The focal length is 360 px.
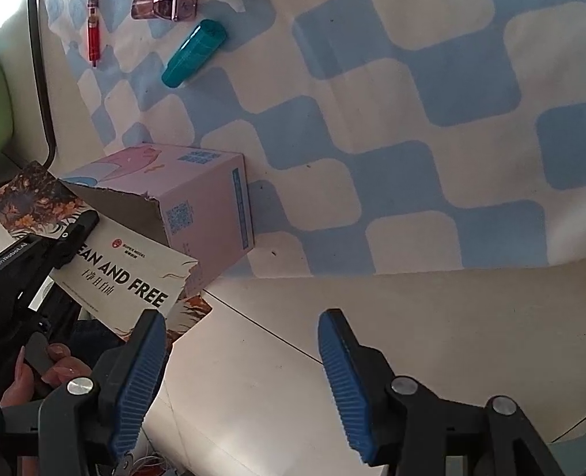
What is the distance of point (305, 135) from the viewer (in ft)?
0.734

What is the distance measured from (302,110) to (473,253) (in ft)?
0.441

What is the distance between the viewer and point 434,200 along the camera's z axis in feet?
0.608

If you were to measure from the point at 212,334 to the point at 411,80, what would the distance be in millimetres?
446

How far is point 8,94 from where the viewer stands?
1.866ft

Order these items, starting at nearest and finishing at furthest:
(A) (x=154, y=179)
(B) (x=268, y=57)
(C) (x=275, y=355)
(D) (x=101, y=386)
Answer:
(D) (x=101, y=386) → (B) (x=268, y=57) → (A) (x=154, y=179) → (C) (x=275, y=355)

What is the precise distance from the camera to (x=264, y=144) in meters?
0.252

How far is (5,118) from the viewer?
566 mm

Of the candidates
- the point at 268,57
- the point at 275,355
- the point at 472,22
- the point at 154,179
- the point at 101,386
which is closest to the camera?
the point at 101,386

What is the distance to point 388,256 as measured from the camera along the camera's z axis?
22.6cm

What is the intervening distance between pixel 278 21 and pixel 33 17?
526 mm

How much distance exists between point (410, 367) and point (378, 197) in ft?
0.464

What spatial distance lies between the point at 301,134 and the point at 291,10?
8.1cm

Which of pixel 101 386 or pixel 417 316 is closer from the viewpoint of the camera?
pixel 101 386

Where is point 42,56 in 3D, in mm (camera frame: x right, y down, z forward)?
(-426, -322, 445)

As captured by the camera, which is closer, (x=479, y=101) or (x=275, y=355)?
(x=479, y=101)

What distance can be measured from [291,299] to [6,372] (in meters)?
0.244

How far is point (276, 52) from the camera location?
0.203 m

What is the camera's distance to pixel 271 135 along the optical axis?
0.243 m

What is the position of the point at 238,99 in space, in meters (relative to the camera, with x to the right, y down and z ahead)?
(-0.038, -0.102, 0.245)

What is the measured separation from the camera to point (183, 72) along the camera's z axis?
25.8 centimetres

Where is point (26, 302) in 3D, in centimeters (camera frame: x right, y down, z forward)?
(-17.1, 4.4, 18.1)

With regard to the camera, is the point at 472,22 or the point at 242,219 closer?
the point at 472,22
